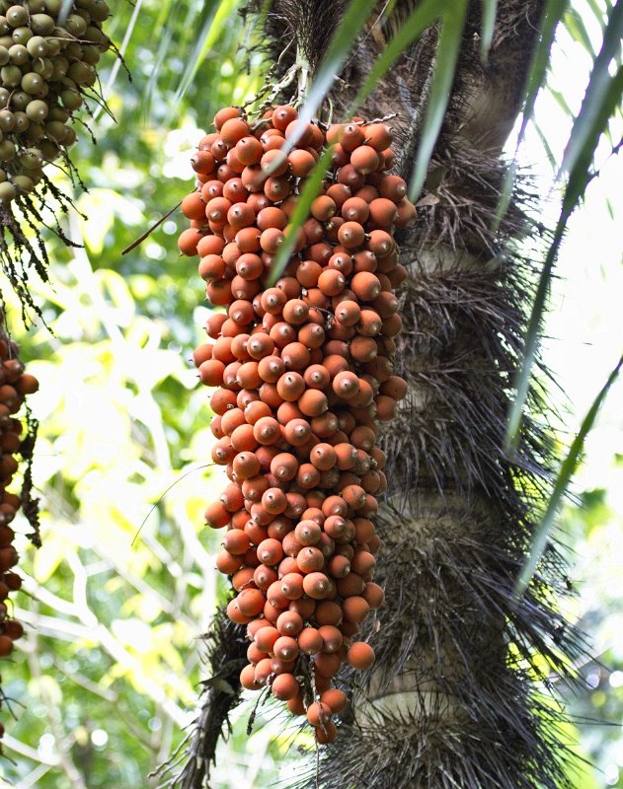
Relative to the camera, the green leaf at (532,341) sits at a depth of 920 mm.
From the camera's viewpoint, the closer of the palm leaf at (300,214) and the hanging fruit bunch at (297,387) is the palm leaf.
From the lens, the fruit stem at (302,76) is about 1347 mm away.
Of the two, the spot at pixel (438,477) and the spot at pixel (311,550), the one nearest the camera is the spot at pixel (311,550).
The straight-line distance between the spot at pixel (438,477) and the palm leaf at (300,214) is 700 mm.
